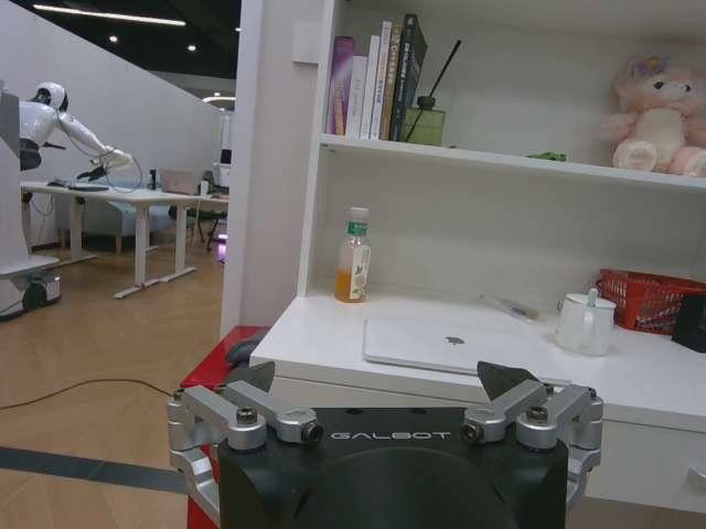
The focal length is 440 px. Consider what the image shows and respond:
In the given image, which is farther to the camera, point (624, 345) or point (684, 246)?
point (684, 246)

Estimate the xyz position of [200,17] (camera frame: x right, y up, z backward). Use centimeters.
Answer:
(-190.0, 313.6, -533.8)

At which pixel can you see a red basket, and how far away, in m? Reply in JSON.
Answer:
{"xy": [650, 299], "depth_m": 0.954}

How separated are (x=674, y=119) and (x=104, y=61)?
17.633ft

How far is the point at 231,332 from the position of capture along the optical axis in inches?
45.79

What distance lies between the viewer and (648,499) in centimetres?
61.5

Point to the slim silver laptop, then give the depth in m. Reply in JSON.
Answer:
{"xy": [451, 345], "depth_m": 0.712}

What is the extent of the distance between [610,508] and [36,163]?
326.1cm

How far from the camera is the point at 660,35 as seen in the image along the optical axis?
0.99m

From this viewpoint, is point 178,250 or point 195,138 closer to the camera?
point 178,250

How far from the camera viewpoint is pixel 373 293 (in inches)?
41.57

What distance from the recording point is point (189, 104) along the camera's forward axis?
18.658ft

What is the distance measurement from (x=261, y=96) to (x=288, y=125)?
9.7cm

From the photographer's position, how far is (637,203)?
1.09 m

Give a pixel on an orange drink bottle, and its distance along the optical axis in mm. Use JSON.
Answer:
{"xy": [351, 257], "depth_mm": 920}

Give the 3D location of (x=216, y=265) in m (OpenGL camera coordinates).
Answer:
(-1.387, 0.047, -4.395)

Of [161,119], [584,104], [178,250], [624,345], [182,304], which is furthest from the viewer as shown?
[161,119]

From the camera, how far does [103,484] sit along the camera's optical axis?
1352mm

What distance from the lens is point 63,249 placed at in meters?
4.40

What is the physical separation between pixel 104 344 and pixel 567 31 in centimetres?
248.5

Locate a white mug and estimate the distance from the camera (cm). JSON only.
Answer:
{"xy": [584, 322], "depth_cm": 76.8}
